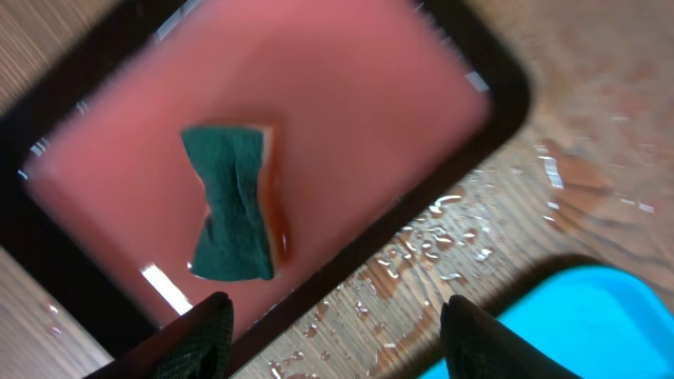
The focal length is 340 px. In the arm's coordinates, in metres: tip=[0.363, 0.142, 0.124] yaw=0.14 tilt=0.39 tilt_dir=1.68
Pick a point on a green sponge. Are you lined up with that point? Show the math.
Green sponge: pixel (223, 146)
Spot straight below the gripper: (333, 231)
Offset right in the picture ≈ -0.059 m
Offset up in the picture ≈ 0.051 m
Picture right, in the arm's axes = (cos(yaw), sin(yaw)) = (cos(0.14), sin(0.14)) = (0.990, 0.140)
Picture up, in the arm's axes = (-sin(yaw), cos(yaw)) = (-0.140, 0.990)
Move = offset right × picture right + offset up × picture up = -0.059 × (0.990, 0.140) + 0.051 × (-0.140, 0.990) = (-0.066, 0.042) m
Goal = tip + move = (0.363, 0.142) + (-0.066, 0.042) = (0.297, 0.184) m
Distance to move = √((-0.066)² + 0.042²) = 0.078 m
Lined up (within 0.02 m)? 0.078 ≥ 0.02, so no
